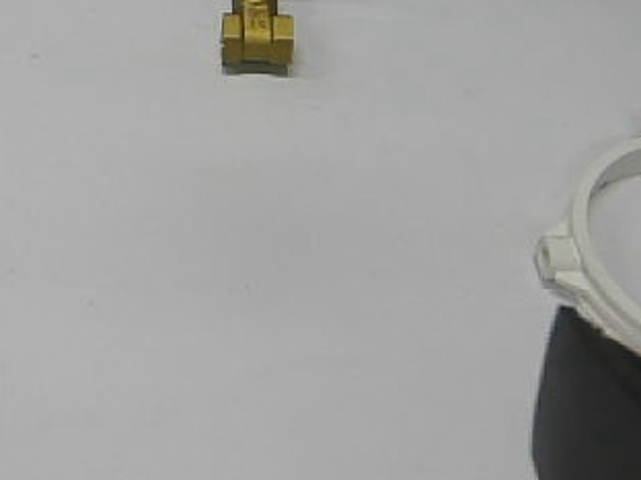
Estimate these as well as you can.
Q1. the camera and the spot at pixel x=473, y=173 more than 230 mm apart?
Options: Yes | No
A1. Yes

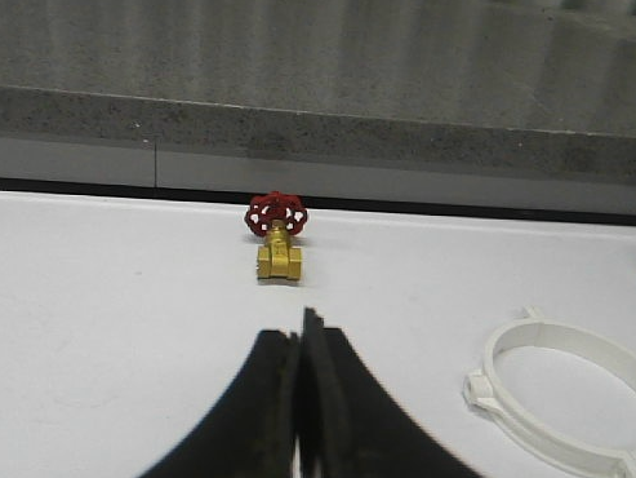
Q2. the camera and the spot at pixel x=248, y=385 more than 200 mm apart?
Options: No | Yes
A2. No

